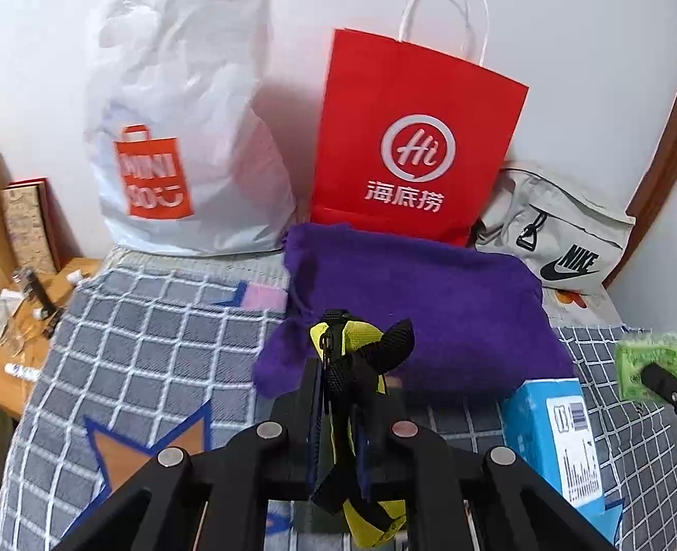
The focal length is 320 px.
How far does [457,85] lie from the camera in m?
0.280

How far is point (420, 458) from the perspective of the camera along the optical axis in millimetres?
62

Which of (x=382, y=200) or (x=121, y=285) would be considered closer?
(x=121, y=285)

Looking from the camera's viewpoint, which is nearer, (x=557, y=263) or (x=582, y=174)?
(x=557, y=263)

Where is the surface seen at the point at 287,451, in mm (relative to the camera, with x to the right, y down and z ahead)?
(-12, 43, 69)

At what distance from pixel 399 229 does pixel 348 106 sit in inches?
6.91

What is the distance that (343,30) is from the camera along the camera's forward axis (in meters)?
0.248

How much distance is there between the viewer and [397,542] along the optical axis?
188 mm

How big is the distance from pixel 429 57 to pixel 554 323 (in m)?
0.402

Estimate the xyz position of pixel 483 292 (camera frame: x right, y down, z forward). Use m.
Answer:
(0.200, 0.023, 0.411)

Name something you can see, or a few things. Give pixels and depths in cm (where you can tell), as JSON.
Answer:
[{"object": "blue box", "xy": [557, 441], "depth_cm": 21.1}, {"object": "tissue pack", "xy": [656, 363]}, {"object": "red paper bag", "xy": [412, 134], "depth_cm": 32.3}, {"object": "white Miniso plastic bag", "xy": [184, 134], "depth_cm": 23.2}, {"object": "cluttered wooden side table", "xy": [7, 342]}, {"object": "folded purple towel", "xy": [417, 300], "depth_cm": 38.1}]

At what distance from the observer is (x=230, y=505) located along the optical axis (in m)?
0.047

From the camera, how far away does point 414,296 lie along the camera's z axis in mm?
386

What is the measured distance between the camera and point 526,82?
363mm

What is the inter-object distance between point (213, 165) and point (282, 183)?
0.116 m

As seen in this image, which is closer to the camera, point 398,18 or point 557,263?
point 398,18

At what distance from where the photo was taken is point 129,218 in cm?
30.3

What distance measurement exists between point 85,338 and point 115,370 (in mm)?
58
